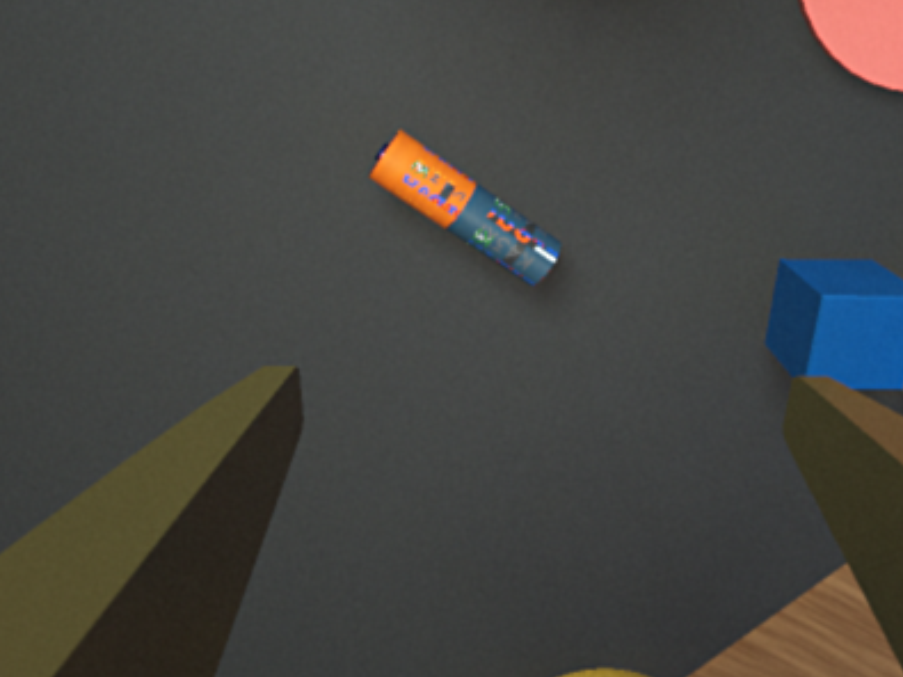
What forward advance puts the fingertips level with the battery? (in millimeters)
Ignoring sideways offset, the battery is ahead of the fingertips along the gripper's pointing direction by 109 mm.
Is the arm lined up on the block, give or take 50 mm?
Nope.
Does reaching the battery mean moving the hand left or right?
Relative to my fingers, the battery is on my left.
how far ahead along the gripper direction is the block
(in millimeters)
The gripper's remaining advance to be level with the block is 95 mm.
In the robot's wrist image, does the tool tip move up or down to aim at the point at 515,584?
To be aimed dead at the point at 515,584, I should move in my camera view down.
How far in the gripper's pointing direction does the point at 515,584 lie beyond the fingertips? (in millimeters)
The forward distance from the fingertips along the gripper's axis to the point at 515,584 is 127 mm.
